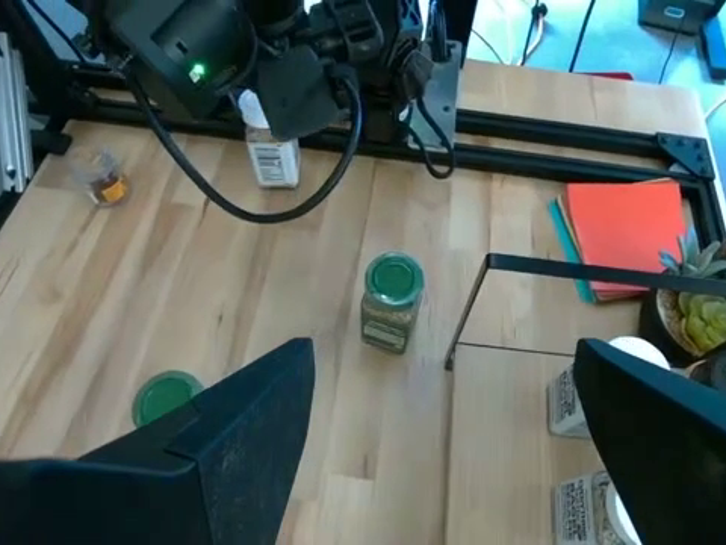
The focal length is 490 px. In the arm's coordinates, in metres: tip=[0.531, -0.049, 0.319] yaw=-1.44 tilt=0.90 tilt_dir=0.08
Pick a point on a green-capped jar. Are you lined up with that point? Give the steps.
Green-capped jar: at (394, 274)
Where the gripper would land, going straight down: (384, 506)
Error right in the picture ~ -0.001 m
Error up in the picture ~ 0.147 m
Picture right, in the arm's axes = (cos(yaw), sin(yaw)) = (cos(-1.44), sin(-1.44)) = (0.130, -0.991)
Picture up, in the arm's axes = (-sin(yaw), cos(yaw)) = (0.991, 0.130)
Move = error right * picture right + error up * picture up = -0.001 * (0.130, -0.991) + 0.147 * (0.991, 0.130) = (0.146, 0.020) m
Goal = tip + move = (0.531, -0.049) + (0.146, 0.020) = (0.677, -0.029) m
Length of the move = sqrt(0.146**2 + 0.020**2) = 0.147 m
Lined up (within 0.02 m)? 0.147 >= 0.02, so no
